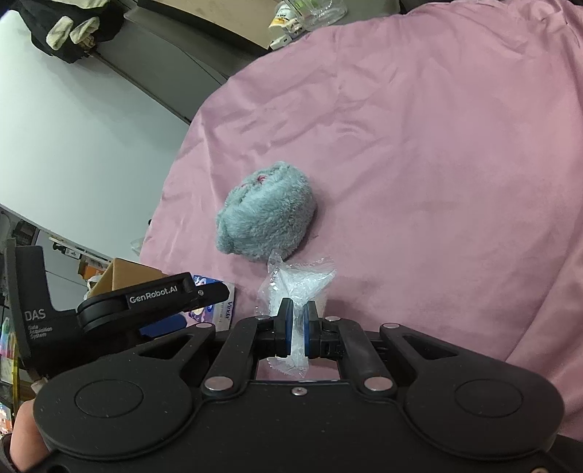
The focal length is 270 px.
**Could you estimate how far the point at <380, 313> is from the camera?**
~6.9 inches.

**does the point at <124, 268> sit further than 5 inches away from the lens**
Yes.

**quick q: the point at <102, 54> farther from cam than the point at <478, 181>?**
Yes.

